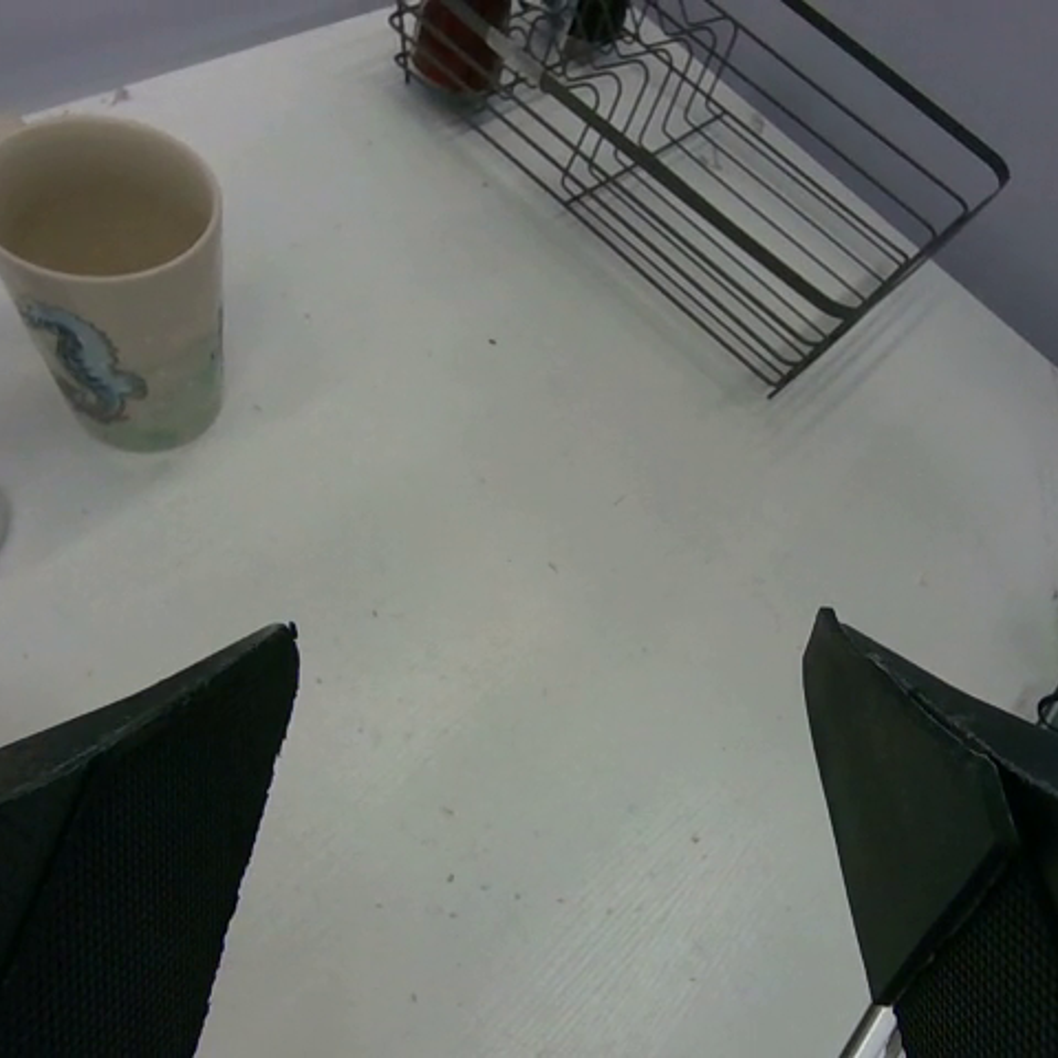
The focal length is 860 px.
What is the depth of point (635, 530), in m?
0.51
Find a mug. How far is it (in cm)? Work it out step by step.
Pixel: (89, 210)
Edge pixels: (92, 117), (92, 435)
Size in the image = 435 - 117 = 318 px
Physical size ~ 14.6 cm
Distance from the camera = focal length * physical size / size in the image = 860 * 14.6 / 318 = 39.5 cm
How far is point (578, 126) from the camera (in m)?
0.66
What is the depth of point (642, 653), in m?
0.47
